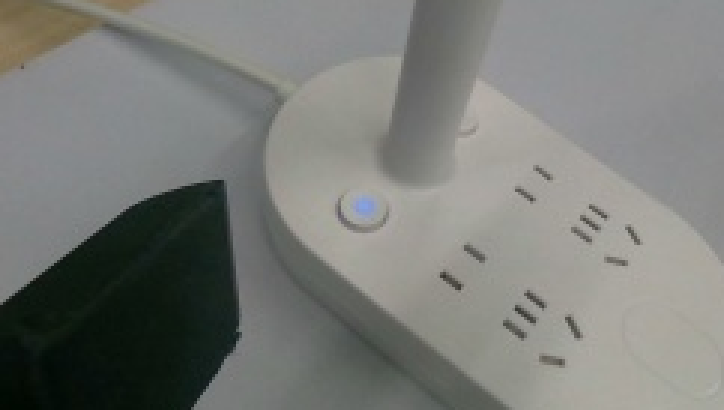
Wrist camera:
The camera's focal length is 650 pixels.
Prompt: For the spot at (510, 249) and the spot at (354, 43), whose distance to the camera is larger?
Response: the spot at (354, 43)

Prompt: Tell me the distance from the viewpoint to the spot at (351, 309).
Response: 8.3 inches

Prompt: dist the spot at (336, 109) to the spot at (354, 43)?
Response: 2.9 inches

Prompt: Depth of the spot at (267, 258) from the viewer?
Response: 9.2 inches

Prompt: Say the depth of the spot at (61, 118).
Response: 10.2 inches

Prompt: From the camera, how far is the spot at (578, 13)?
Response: 12.6 inches

